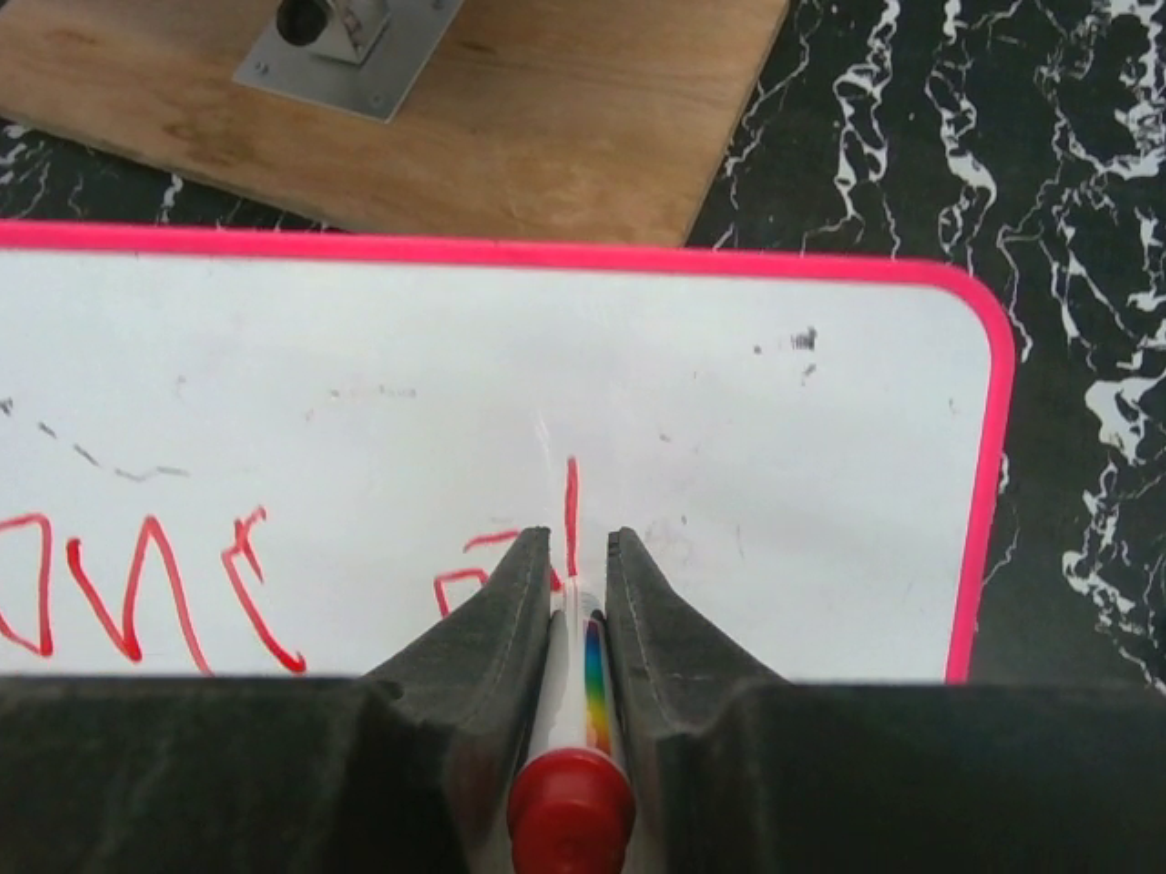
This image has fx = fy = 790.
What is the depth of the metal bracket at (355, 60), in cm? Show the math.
Actual size ≈ 10.4 cm
Endpoints: (245, 60), (427, 60)
Size in the image = 427 - 245 = 182 px
Distance = focal length · actual size / size in the image = 790 · 10.4 / 182 = 45.1 cm
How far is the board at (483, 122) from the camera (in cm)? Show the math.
Actual size ≈ 39.9 cm
Endpoints: (22, 122), (736, 122)
Size in the image = 736 - 22 = 714 px
Distance = focal length · actual size / size in the image = 790 · 39.9 / 714 = 44.1 cm
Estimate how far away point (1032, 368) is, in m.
0.354
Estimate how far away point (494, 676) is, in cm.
7.9
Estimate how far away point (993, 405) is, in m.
0.188
